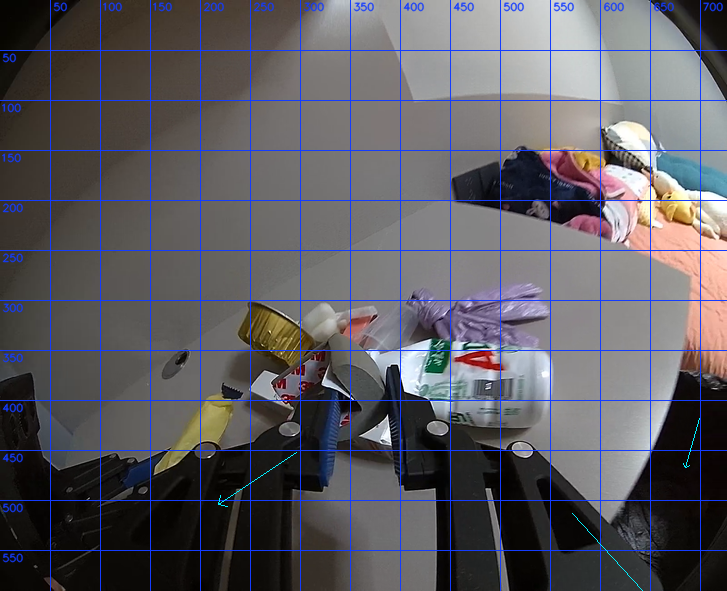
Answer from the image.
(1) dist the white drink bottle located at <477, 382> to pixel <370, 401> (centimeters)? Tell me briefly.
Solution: Somewhere around 9.0 centimetres.
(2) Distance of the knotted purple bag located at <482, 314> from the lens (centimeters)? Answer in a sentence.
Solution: The depth is 23.6 centimetres.
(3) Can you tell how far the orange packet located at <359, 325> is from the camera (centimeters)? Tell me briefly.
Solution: Roughly 27.3 centimetres from the viewpoint.
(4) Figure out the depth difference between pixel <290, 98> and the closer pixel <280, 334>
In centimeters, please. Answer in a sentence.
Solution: Pixel <290, 98> is farther by 8.7 centimetres.
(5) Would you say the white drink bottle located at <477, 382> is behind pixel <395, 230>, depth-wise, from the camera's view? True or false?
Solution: False
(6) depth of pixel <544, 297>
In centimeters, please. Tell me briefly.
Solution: Close to 24.1 centimetres.
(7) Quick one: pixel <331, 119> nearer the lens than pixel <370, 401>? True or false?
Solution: False
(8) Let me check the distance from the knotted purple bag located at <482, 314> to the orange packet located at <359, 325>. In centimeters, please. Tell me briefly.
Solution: Just about 11.7 centimetres.
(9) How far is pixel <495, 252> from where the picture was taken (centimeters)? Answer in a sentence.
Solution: I'd estimate 33.3 centimetres.
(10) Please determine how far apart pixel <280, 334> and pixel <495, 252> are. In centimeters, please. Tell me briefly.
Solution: About 27.9 centimetres apart.
